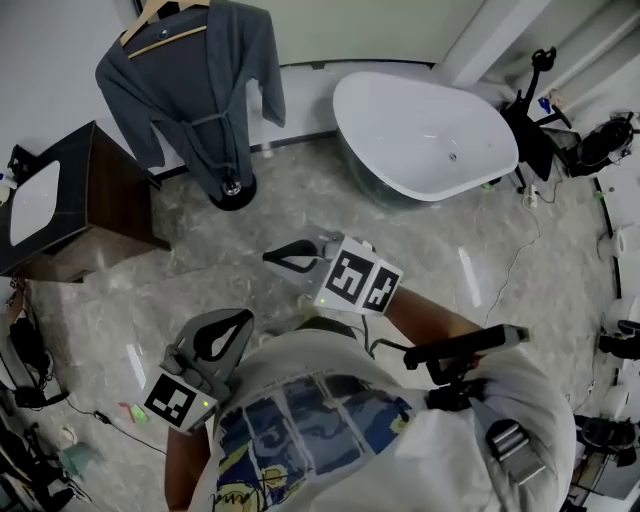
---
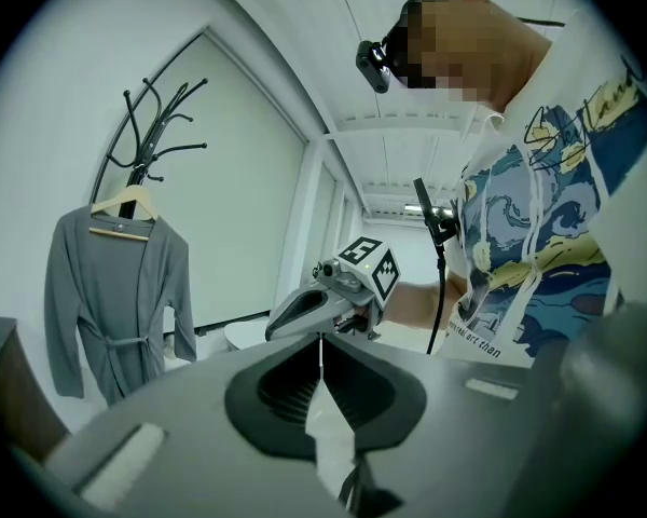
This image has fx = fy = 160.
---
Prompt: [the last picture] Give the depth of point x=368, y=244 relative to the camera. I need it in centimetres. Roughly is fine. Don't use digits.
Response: twenty-two centimetres

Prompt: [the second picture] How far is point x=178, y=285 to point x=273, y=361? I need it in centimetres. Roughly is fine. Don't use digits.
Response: sixty-eight centimetres

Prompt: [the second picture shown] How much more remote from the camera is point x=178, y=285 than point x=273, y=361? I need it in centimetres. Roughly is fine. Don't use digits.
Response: forty-three centimetres

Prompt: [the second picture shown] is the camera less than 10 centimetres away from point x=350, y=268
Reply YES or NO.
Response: NO

